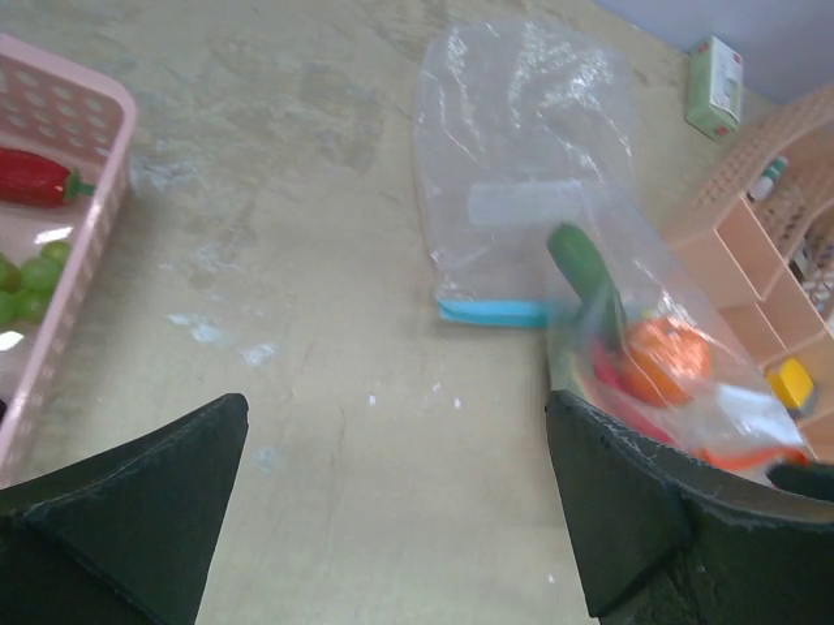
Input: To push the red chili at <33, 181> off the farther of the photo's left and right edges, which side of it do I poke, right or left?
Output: Left
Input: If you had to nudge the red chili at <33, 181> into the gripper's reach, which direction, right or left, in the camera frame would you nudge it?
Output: Right
